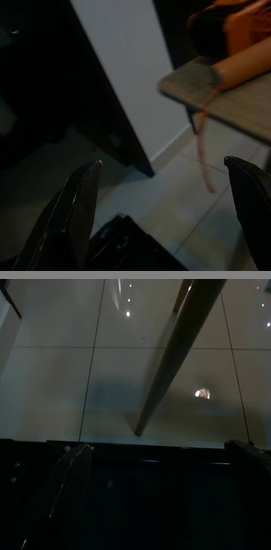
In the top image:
> Tell me the distance from the viewpoint to pixel (259, 172). (Unit: centimetres) Reply in plain English.
Pixel (259, 172) sits about 8.5 cm away.
> Estimate how far from the lens pixel (90, 220) is. (Unit: centimetres) Reply in plain English.
9.1 cm.
> Estimate the distance that separates pixel (140, 145) and pixel (76, 215). (Unit: centimetres) Reply in plain English.
Around 109.6 cm.
> Measure the straight-line distance from pixel (259, 172) to pixel (90, 220). (Unit: centimetres) Reply in plain English.
Roughly 6.8 cm.
> what is distance between pixel (269, 18) and pixel (238, 183)
(Unit: centimetres) Reply in plain English.
Best guess: 22.9 cm.
> How far from the camera would you say pixel (51, 227) is? (Unit: centimetres) Reply in plain English.
I'd say 6.9 cm.
> Which of these two is further from the camera: pixel (140, 145), pixel (76, 215)? Reply in plain English.
Pixel (140, 145) is deeper.
> Find the depth of pixel (269, 18). (Unit: centimetres) Reply in plain English.
That's 23.9 cm.
